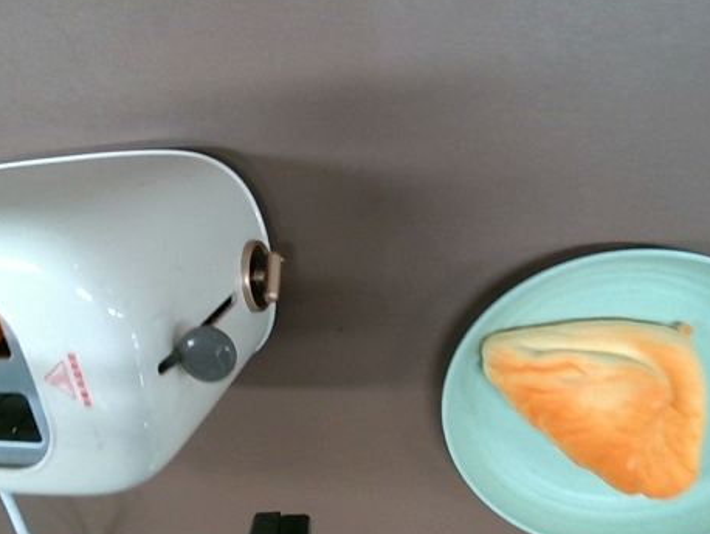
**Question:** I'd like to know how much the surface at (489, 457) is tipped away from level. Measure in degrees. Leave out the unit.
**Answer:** 30

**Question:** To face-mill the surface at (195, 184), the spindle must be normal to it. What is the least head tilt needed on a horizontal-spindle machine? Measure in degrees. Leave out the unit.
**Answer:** 3

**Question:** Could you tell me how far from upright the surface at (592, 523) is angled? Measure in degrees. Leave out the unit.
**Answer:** 65

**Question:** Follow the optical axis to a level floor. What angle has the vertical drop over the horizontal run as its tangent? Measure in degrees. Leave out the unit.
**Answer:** 68

